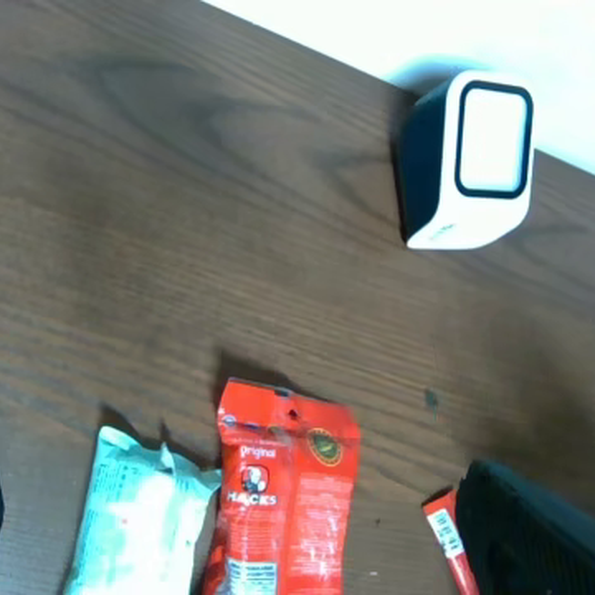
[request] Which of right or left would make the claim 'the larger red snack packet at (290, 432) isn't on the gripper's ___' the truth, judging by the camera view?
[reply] Left.
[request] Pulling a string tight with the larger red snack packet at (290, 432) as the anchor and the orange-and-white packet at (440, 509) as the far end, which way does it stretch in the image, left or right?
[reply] Right.
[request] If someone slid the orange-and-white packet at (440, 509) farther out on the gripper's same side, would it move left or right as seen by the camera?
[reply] Right.
